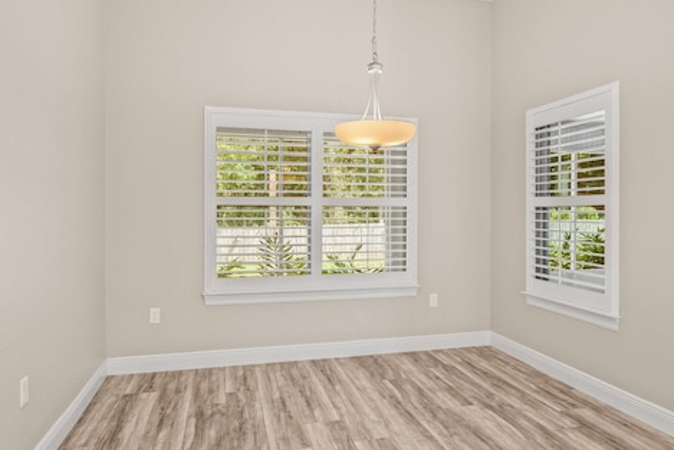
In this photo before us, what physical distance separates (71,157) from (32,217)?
0.65m

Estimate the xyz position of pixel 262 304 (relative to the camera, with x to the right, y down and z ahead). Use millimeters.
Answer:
(-598, 632, 3747)

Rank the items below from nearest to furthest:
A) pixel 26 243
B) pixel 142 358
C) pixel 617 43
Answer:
1. pixel 26 243
2. pixel 617 43
3. pixel 142 358

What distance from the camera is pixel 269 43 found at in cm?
370

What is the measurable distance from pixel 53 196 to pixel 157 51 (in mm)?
1590

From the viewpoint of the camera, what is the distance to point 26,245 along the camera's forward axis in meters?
2.11

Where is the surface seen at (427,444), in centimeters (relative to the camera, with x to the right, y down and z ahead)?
(48, 116, 246)

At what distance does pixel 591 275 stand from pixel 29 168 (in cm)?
328

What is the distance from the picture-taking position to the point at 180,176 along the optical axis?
11.7ft

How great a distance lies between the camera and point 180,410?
9.54 ft

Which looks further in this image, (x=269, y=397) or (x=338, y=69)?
(x=338, y=69)

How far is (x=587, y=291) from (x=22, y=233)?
10.7ft

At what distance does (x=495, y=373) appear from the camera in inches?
139

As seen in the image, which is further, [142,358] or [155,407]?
[142,358]

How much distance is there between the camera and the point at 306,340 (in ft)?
12.6

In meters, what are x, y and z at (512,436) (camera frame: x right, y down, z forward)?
(0.96, 1.15, 2.54)

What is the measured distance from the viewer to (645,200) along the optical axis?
8.78 ft

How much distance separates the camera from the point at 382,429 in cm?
264

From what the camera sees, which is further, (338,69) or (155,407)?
(338,69)

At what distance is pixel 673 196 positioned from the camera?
8.26 feet

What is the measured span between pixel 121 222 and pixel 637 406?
3.64m

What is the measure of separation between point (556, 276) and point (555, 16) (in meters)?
1.92

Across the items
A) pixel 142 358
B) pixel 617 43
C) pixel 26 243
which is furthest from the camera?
pixel 142 358
